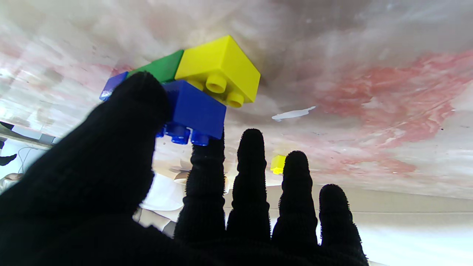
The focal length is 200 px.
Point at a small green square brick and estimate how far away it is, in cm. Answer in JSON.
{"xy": [161, 67], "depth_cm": 11.7}
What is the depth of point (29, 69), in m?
0.174
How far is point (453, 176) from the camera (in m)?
0.231
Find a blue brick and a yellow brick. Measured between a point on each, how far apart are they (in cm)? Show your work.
Blue brick: pixel (199, 112), depth ~ 10.8 cm
Yellow brick: pixel (217, 68), depth ~ 9.0 cm
Difference across the image ~ 2.1 cm
Depth difference = 10.8 - 9.0 = 1.8 cm
Total distance = sqrt(difference across the image**2 + depth difference**2) = sqrt(2.1**2 + 1.8**2) = 2.8 cm
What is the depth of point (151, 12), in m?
0.092
